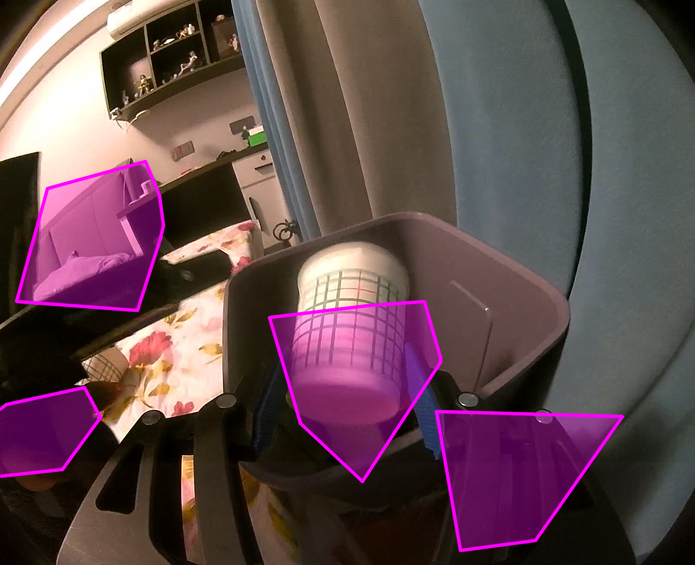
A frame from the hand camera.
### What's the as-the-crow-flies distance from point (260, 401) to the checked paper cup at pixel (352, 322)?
Approximately 52 millimeters.

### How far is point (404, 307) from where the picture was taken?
Approximately 133 millimeters.

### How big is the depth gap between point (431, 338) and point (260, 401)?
Approximately 285 millimeters.

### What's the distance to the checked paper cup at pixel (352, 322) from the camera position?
Approximately 114 millimeters.

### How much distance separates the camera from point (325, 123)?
Approximately 322 millimeters.

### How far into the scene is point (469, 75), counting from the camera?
Approximately 137 millimeters.

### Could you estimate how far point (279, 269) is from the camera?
Approximately 283 millimeters.

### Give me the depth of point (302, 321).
Approximately 124 millimeters.

